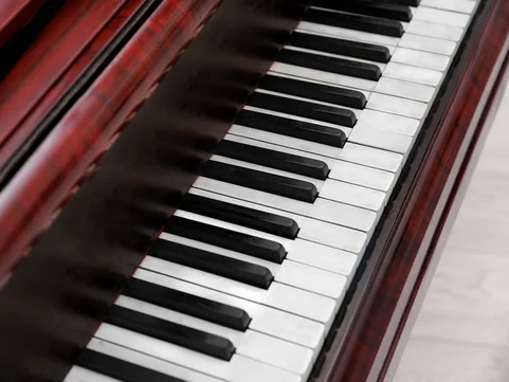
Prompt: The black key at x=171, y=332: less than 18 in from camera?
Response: nope

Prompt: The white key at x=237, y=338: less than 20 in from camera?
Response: nope

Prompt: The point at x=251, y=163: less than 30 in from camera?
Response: nope

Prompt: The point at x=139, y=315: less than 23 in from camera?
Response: nope

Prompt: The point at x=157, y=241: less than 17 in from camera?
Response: nope

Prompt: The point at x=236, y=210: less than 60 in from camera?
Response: yep

